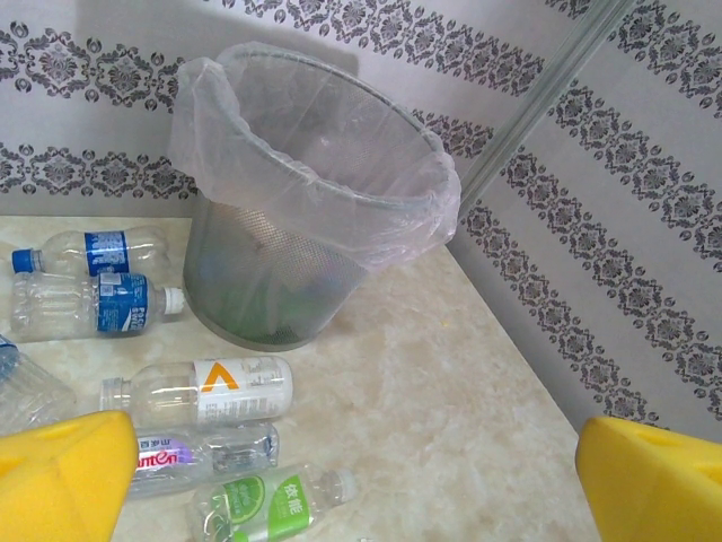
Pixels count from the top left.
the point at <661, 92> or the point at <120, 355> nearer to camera point at <120, 355>
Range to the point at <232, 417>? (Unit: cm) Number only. 45.2
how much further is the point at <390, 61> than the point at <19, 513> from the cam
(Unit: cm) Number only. 54.3
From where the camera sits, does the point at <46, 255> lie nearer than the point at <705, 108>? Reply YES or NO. YES
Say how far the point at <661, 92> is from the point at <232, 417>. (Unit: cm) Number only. 72.2
